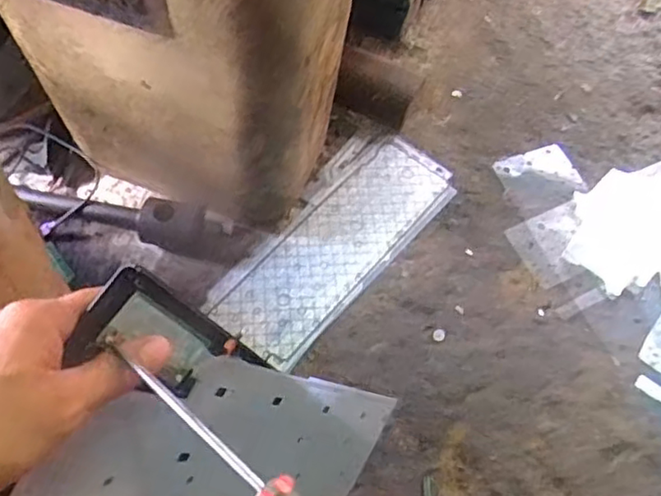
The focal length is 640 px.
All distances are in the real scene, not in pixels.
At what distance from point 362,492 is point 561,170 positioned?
503mm

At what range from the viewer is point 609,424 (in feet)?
2.41

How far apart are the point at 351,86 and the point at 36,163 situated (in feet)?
1.41

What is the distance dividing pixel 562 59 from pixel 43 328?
892mm

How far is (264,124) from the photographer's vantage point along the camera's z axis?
62.5 cm

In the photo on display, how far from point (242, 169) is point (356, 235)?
0.678 feet

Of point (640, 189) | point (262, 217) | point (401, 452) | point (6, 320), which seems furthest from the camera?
point (640, 189)

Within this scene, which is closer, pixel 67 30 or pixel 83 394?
pixel 83 394

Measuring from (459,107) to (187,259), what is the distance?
446 millimetres

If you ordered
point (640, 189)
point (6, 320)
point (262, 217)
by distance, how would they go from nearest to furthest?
point (6, 320)
point (262, 217)
point (640, 189)

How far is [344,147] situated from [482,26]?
12.25 inches

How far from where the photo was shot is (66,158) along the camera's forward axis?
0.84 metres

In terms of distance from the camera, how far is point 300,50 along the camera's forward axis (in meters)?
0.56

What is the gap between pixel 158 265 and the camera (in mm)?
806

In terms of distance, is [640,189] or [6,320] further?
[640,189]

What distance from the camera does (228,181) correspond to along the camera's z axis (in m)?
0.71

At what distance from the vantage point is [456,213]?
0.86m

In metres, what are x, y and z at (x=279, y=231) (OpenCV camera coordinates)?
(-0.066, -0.022, 0.829)

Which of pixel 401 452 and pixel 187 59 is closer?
pixel 187 59

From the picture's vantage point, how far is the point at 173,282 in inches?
31.36

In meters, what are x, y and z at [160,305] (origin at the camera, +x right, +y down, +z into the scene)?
(-0.089, 0.030, 0.336)

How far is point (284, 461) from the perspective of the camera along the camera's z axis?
20.22 inches

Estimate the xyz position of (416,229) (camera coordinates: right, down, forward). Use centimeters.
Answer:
(11.2, -2.4, 83.6)
